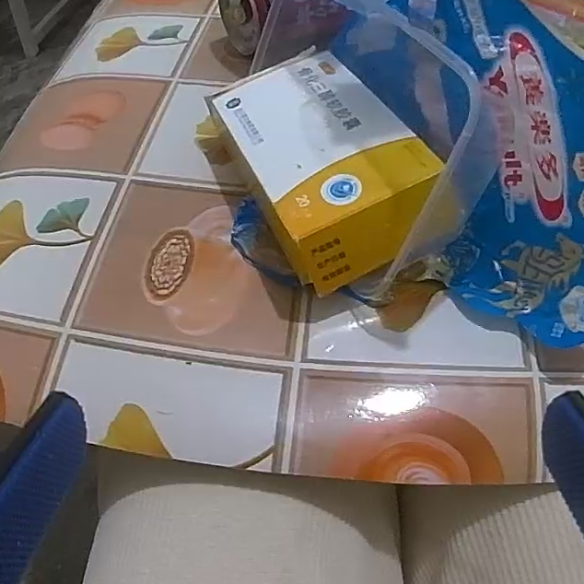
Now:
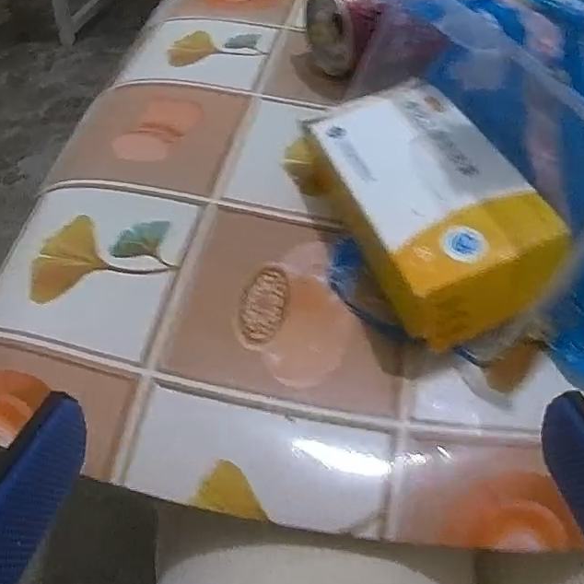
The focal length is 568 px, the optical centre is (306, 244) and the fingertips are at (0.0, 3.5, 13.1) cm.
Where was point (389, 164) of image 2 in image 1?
[279, 126]
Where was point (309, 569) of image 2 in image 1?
[218, 507]
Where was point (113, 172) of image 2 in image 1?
[42, 161]
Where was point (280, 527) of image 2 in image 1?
[182, 463]
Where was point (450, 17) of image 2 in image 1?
out of view
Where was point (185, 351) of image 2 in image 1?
[97, 309]
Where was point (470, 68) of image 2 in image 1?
[363, 33]
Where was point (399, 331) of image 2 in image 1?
[293, 279]
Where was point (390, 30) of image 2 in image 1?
[290, 6]
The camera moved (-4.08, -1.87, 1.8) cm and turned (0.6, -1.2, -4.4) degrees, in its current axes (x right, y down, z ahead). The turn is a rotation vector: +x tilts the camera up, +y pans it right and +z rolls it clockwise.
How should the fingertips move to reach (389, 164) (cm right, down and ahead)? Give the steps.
Same point in image 1: (279, 126)
Lens distortion: small
Corrected for the turn = (279, 126) rotated by (-0.6, 1.2, 4.4) degrees = (300, 131)
Shift in x = 300 − 389 = -89 px
Pixels from centre = 300 − 306 = -6 px
Depth = (focal length × move right − pixels from centre × move ahead) / shift = (568 × (-4.08) − (-6) × 1.8) / (-89) = (-2317.44 − (-10.8)) / (-89) = -2306.64 / (-89) = 25.9 cm
Right of the camera = (x − centre x) × depth / focal length = (389 − 306) × 25.9 / 568 = 3.8 cm
Down from the camera = (y − centre y) × depth / focal length = (164 − 244) × 25.9 / 568 = -3.6 cm
From the fingertips = (right, down, depth) − fingertips = (3.8, -3.6, 25.9) − (0.0, 3.5, 13.1) = (3.8, -7.1, 12.8) cm
Would closing now pinch that exact spot? no
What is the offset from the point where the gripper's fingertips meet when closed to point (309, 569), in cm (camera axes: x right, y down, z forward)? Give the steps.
Same point in image 1: (218, 507)
Lens distortion: too large to triangulate
Estimated depth ≈ 18.7 cm
Right of the camera ≈ 0.1 cm
Down from the camera ≈ 12.1 cm
From the fingertips = (right, down, depth) − fingertips = (0.1, 12.1, 18.7) − (0.0, 3.5, 13.1) = (0.1, 8.6, 5.6) cm
Would closing now pinch that exact spot? no
